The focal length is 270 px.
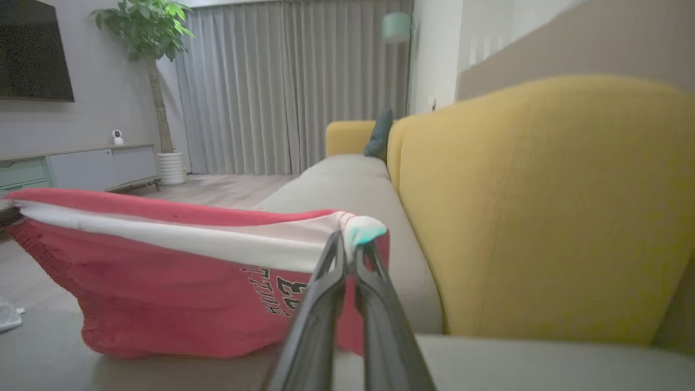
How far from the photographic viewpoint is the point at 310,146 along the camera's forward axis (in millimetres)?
3667

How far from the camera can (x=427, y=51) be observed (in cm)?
227.6

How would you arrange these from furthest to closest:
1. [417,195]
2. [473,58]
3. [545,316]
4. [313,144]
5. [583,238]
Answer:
[313,144] → [473,58] → [417,195] → [545,316] → [583,238]

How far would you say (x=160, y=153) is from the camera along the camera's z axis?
2954mm

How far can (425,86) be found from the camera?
2.323 meters

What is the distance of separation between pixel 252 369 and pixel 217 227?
17.7 cm

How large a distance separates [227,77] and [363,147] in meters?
2.245

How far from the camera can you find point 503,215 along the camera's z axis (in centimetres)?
36.2

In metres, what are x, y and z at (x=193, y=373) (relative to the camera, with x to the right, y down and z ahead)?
(-0.151, 0.153, 0.255)

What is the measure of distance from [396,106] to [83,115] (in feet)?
10.680

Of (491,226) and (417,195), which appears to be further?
(417,195)

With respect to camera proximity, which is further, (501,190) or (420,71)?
(420,71)

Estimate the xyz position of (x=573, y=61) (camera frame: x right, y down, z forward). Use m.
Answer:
(0.547, -0.379, 0.625)

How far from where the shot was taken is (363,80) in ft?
11.076

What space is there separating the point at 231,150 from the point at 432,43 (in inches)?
113.17

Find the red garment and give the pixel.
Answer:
[163, 294]

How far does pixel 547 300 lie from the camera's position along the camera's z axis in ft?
1.219

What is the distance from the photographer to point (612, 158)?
1.014 ft
